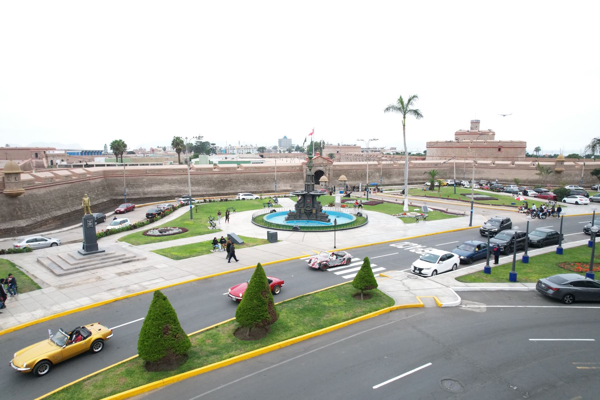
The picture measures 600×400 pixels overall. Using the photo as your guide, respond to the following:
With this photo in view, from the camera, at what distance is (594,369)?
37.3ft

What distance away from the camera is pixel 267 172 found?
64.5 m

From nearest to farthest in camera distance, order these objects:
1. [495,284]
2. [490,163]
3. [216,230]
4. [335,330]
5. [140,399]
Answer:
[140,399], [335,330], [495,284], [216,230], [490,163]

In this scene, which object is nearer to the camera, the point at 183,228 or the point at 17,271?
the point at 17,271

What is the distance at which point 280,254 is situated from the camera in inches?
974

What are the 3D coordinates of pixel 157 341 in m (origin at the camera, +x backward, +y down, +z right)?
(-10.96, 4.27, -4.31)

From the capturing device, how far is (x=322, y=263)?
21250mm

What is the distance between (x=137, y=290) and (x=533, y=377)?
16.8 meters

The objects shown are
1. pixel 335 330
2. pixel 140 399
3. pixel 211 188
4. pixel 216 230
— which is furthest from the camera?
pixel 211 188

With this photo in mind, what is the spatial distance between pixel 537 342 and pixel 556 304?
4.92m

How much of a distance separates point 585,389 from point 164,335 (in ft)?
40.5

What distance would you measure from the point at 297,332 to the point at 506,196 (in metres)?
50.0

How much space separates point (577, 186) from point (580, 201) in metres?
18.8

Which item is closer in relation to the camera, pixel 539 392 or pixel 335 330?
pixel 539 392

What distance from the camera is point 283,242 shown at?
2828cm

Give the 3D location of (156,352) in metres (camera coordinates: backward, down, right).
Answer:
(-10.92, 4.59, -4.33)

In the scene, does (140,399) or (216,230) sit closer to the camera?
(140,399)

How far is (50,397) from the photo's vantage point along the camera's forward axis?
10023mm

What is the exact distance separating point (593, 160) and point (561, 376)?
76951mm

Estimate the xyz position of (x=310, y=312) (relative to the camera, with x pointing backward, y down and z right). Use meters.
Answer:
(-15.31, 4.73, 0.43)

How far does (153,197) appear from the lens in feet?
189

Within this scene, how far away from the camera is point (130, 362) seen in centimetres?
1169

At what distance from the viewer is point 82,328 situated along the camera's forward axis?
12.6 metres
